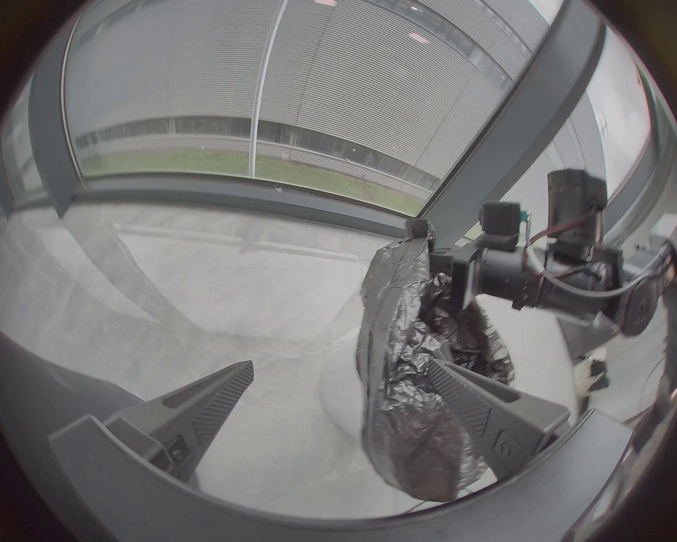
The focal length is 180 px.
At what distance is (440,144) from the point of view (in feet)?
1.36

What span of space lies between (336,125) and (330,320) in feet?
1.54

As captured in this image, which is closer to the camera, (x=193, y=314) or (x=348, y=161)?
(x=193, y=314)

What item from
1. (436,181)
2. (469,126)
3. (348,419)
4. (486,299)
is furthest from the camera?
(486,299)

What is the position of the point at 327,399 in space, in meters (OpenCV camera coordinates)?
(-0.020, 0.236, 0.297)

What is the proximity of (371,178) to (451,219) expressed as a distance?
0.900 ft

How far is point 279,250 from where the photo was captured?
1.416 feet

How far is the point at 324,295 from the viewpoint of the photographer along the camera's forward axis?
41.0 centimetres

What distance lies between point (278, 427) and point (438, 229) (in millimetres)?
660

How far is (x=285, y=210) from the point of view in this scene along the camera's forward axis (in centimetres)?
48.2

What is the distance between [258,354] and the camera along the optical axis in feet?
0.99

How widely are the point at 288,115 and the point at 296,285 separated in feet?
1.36

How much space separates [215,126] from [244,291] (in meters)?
0.43

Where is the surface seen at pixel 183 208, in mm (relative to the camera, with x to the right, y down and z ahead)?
(-431, -177, 394)

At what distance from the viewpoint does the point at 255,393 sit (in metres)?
0.26

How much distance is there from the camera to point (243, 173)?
44.8 centimetres

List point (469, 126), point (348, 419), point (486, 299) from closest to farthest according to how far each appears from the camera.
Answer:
point (348, 419) → point (469, 126) → point (486, 299)

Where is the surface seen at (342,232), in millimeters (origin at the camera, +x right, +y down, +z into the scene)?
(12, -118, 535)

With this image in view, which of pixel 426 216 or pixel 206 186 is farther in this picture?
pixel 426 216

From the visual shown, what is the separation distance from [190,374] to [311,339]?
236 millimetres

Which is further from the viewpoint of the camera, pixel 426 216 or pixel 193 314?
pixel 426 216

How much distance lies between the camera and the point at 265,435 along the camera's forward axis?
23.0 cm

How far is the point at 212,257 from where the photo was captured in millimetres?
363
